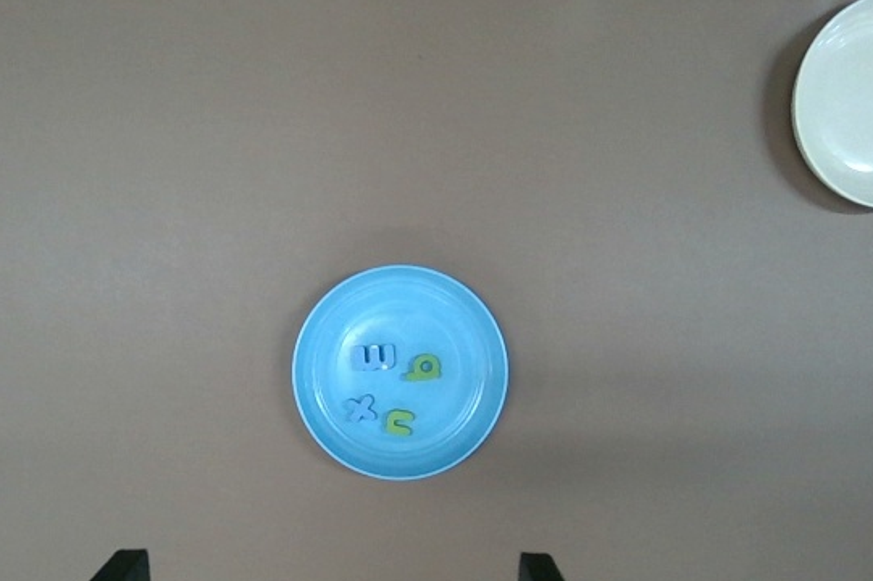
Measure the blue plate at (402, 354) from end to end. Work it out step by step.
Real span ≈ 19.9 cm
Endpoints: (292, 372), (507, 372)
Apparent span = 507 − 292 = 215 px
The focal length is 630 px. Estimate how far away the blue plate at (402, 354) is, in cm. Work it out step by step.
Depth = focal length × real span / apparent span = 630 × 19.9 / 215 = 58.3 cm
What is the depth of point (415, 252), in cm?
59.9
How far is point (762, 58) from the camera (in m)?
0.598
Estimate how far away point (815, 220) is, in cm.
61.0
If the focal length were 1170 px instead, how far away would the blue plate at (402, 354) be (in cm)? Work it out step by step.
Depth = focal length × real span / apparent span = 1170 × 19.9 / 215 = 108.3 cm
